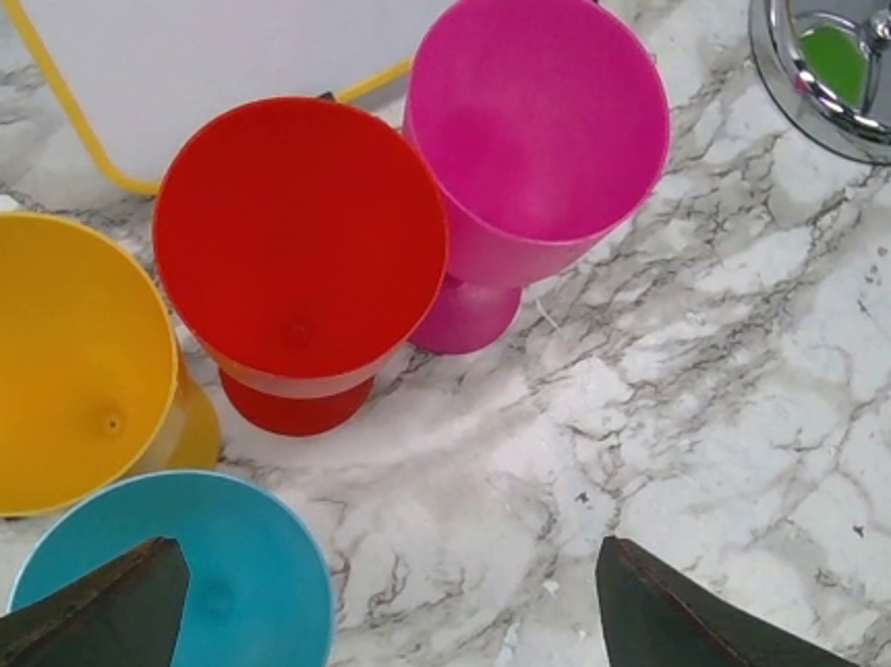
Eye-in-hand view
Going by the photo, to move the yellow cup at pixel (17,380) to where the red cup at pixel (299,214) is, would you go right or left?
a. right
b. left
a.
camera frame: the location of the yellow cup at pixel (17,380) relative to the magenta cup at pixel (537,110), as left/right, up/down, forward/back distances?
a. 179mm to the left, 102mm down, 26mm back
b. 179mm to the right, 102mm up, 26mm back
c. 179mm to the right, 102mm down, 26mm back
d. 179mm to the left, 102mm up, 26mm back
a.
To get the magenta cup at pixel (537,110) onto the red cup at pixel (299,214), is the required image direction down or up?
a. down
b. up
a.
